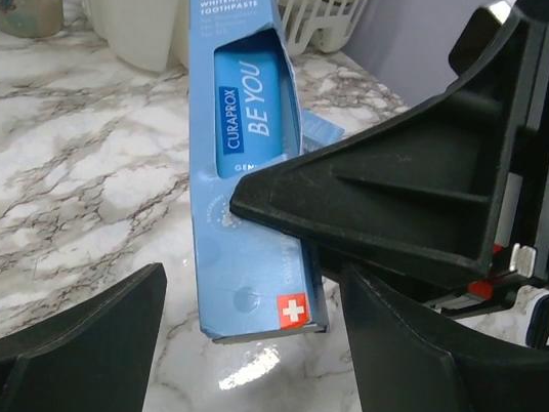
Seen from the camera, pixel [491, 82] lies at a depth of 0.147 m.
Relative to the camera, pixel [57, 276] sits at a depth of 0.281 m.
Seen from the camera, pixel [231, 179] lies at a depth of 0.145 m.
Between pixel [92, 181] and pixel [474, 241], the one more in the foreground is pixel [474, 241].
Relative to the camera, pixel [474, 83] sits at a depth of 0.145 m.
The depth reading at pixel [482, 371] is 0.050 m.
